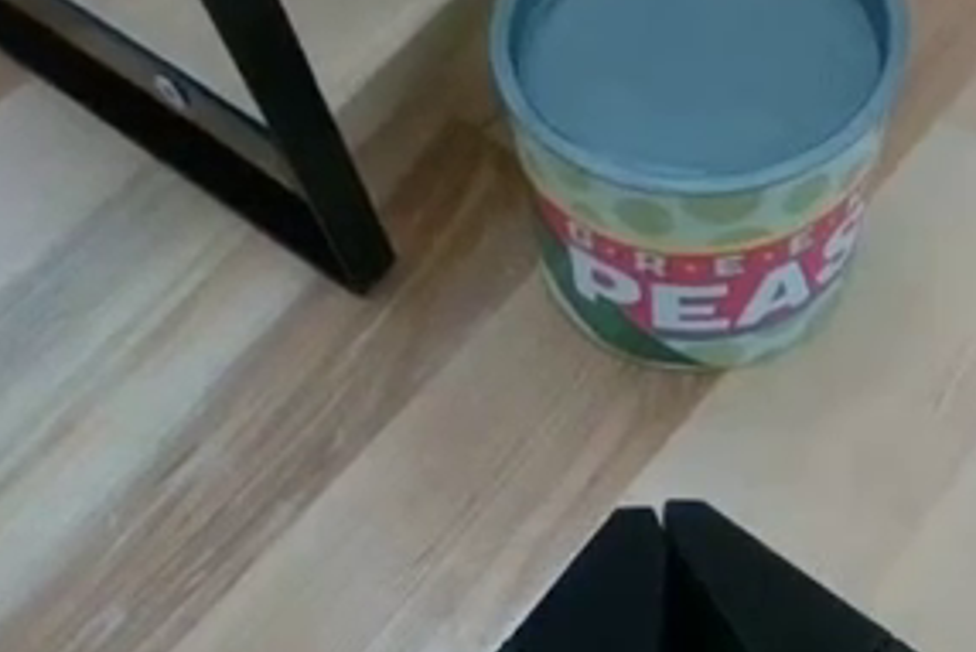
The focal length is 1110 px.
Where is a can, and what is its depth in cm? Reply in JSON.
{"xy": [697, 25], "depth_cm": 17.9}
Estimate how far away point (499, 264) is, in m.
0.222
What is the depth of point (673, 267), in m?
0.176
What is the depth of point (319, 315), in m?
0.221
